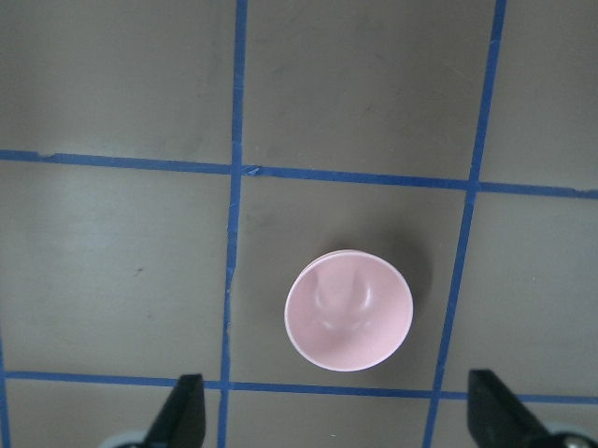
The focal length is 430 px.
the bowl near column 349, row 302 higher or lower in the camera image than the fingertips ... Higher
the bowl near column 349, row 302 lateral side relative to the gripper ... Right
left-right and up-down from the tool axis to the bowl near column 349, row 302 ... Right: 4 cm, down: 5 cm
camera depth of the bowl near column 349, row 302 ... 46 cm
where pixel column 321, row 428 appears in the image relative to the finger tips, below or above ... Below
